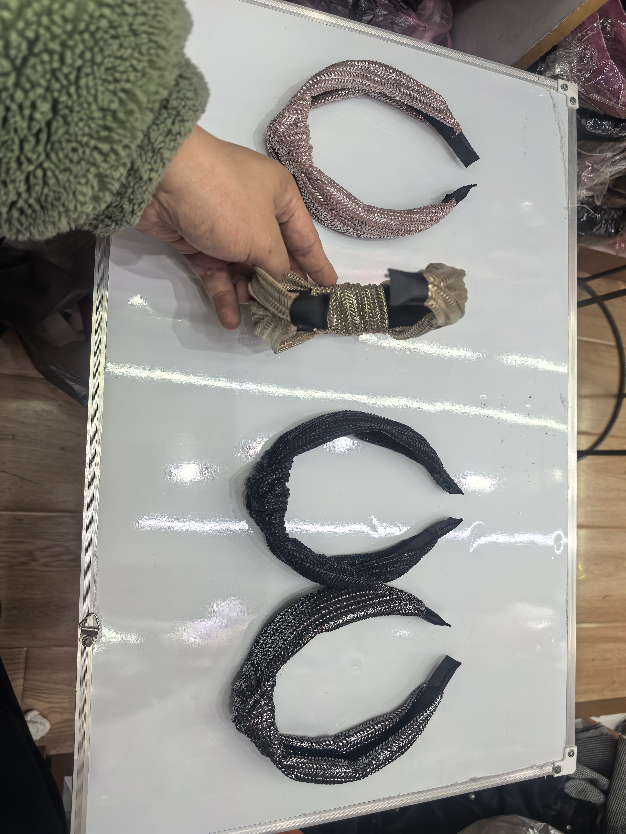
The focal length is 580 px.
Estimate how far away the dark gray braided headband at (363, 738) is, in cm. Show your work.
Endpoints: (234, 684), (447, 684)
Actual size ~ 15.4 cm
Size in pixels = 447 - 234 = 213 px
Distance = focal length * actual size / size in pixels = 580 * 15.4 / 213 = 41.9 cm
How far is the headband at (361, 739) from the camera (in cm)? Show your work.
Endpoints: (233, 683), (448, 683)
Actual size ~ 15.5 cm
Size in pixels = 448 - 233 = 215 px
Distance = focal length * actual size / size in pixels = 580 * 15.5 / 215 = 41.8 cm
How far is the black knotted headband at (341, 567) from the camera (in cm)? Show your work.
Endpoints: (246, 492), (463, 492)
Actual size ~ 15.9 cm
Size in pixels = 463 - 246 = 217 px
Distance = focal length * actual size / size in pixels = 580 * 15.9 / 217 = 42.5 cm
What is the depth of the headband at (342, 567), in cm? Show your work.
Endpoints: (245, 495), (462, 493)
Actual size ~ 16.0 cm
Size in pixels = sqrt((462 - 245)**2 + (495 - 493)**2) = 217 px
Distance = focal length * actual size / size in pixels = 580 * 16.0 / 217 = 42.8 cm
